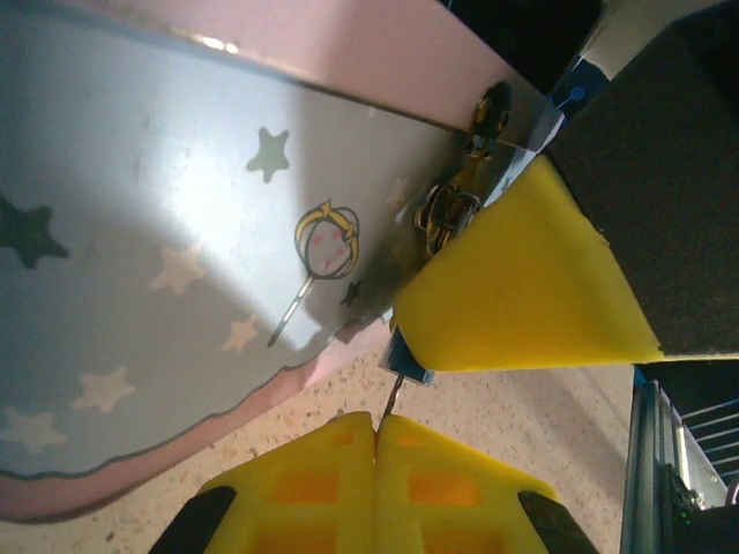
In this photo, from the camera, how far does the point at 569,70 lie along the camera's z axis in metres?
0.140

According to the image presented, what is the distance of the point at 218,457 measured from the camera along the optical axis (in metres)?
0.144

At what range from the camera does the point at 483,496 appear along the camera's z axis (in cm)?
6.3

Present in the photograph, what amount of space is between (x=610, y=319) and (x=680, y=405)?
72.4cm

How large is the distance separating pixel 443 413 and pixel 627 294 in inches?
7.04

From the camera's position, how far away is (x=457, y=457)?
0.239ft

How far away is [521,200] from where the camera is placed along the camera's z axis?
0.308 feet

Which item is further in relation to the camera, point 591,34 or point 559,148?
point 591,34

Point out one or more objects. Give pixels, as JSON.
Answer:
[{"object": "small bluish padlock", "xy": [411, 368]}, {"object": "key", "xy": [389, 399]}, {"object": "star-printed tin", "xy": [172, 230]}]

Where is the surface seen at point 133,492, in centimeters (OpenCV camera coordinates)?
(-6.3, 5.8, 12.2)

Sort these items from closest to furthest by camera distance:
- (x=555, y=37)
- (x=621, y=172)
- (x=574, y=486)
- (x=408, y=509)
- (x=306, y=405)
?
1. (x=408, y=509)
2. (x=621, y=172)
3. (x=555, y=37)
4. (x=306, y=405)
5. (x=574, y=486)

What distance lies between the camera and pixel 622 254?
0.084 meters

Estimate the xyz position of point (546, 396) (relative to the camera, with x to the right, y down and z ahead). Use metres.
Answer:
(0.145, 0.096, 0.361)

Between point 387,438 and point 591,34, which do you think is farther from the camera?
point 591,34

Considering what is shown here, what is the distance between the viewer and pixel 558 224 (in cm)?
8.8

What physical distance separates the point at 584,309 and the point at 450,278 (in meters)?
0.031

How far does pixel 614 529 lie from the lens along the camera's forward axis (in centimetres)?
32.6
